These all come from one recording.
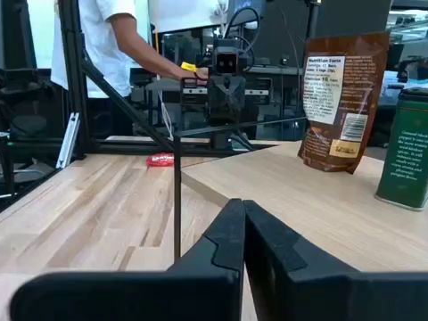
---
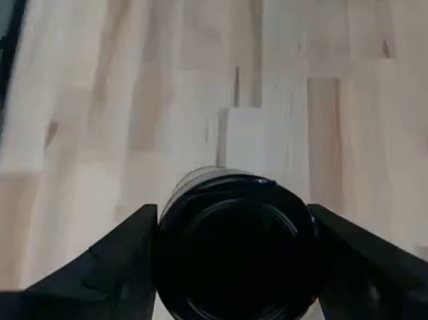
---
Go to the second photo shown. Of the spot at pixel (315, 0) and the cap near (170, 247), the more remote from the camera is the spot at pixel (315, 0).
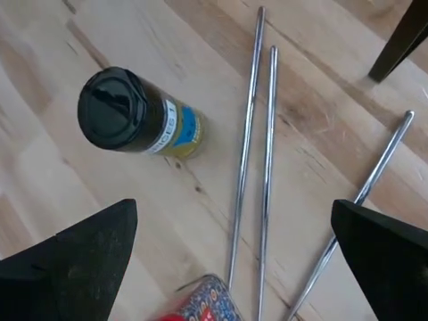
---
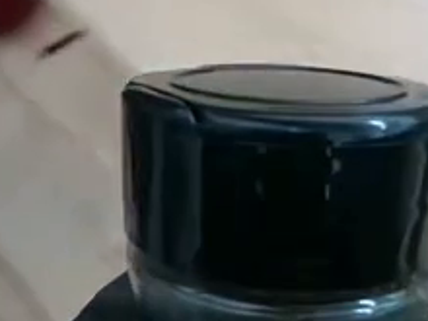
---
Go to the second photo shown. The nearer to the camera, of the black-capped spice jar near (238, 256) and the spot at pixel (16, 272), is the black-capped spice jar near (238, 256).
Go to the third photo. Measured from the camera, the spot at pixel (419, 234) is 8 centimeters away.
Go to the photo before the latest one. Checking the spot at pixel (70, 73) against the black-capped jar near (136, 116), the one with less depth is the black-capped jar near (136, 116).
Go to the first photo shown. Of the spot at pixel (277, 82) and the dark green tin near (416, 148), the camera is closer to the dark green tin near (416, 148).
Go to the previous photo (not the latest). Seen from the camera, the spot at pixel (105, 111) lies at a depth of 15 centimeters.
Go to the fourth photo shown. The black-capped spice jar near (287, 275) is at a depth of 7 centimeters.
